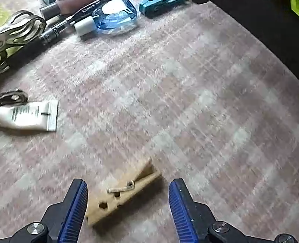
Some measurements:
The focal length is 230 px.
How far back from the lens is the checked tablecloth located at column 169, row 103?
6.7 in
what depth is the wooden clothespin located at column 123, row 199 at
5.3 in
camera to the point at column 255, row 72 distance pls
7.3 in
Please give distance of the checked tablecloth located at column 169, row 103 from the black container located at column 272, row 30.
5.0 in
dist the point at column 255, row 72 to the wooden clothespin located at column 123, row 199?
6.0 in
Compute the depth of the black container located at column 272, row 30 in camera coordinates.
7.1 in
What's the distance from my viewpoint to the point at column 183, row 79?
7.0 in
